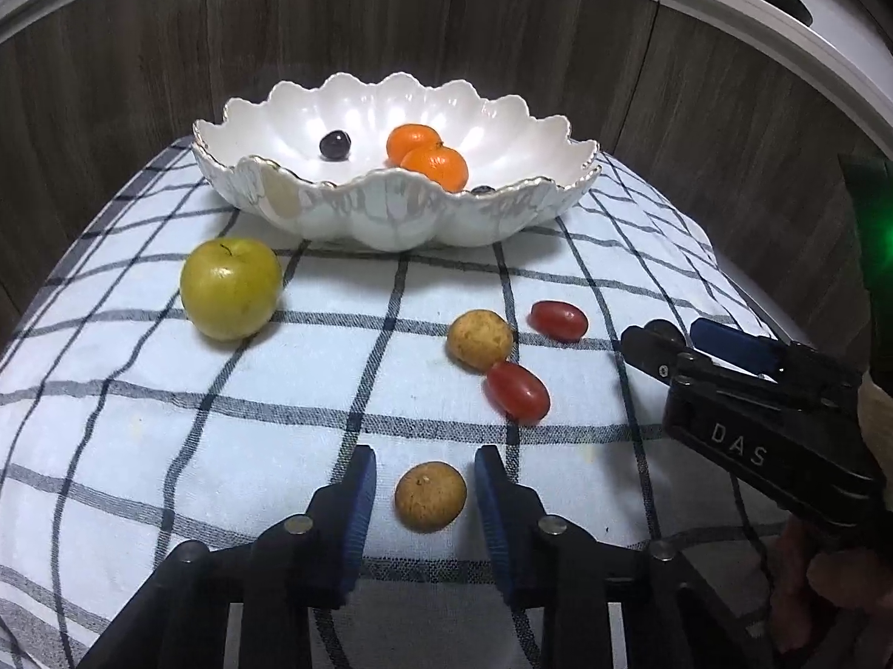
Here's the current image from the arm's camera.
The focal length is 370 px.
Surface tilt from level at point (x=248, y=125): 59 deg
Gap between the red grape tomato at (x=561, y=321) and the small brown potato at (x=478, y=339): 3.0 centimetres
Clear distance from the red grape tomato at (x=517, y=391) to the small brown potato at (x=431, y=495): 3.9 centimetres
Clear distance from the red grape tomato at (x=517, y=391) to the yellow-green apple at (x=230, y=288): 9.3 centimetres
